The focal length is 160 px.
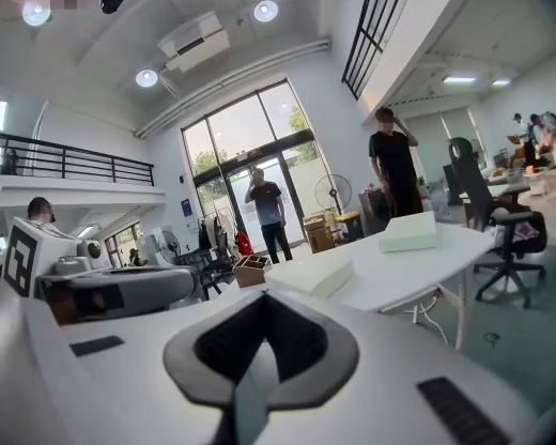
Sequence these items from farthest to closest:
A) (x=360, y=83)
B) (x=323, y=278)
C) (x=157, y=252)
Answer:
(x=157, y=252)
(x=360, y=83)
(x=323, y=278)

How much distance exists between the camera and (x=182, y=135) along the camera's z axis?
13.034 ft

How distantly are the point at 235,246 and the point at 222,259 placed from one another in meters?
0.787

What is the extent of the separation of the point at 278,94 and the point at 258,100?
1.914 feet

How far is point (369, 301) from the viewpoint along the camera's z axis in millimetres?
416

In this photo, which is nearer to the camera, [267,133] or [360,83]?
[360,83]

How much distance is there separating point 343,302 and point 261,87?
5.107 metres

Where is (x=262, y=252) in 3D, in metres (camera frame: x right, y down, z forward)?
(-0.395, 0.793, 4.122)

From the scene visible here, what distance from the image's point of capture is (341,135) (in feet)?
10.832

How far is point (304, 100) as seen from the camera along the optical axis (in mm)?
3310

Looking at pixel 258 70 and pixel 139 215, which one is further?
pixel 139 215

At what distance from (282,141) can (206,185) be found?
237.6 cm

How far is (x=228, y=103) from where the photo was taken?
375.6cm

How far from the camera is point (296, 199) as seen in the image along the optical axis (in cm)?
389.9

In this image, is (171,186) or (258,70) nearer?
(258,70)

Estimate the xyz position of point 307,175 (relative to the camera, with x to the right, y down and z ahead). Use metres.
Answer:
(0.736, -1.139, 3.838)

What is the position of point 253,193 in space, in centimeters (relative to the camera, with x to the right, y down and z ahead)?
(-39.7, -48.7, 260.4)

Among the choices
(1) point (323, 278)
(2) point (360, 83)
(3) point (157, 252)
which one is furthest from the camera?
(3) point (157, 252)

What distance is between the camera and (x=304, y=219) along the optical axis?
11.628 feet

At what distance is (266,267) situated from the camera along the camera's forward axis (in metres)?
0.874

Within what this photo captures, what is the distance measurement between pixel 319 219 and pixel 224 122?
3690 mm

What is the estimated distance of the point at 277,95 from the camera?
11.914 feet

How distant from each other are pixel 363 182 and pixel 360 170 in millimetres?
271
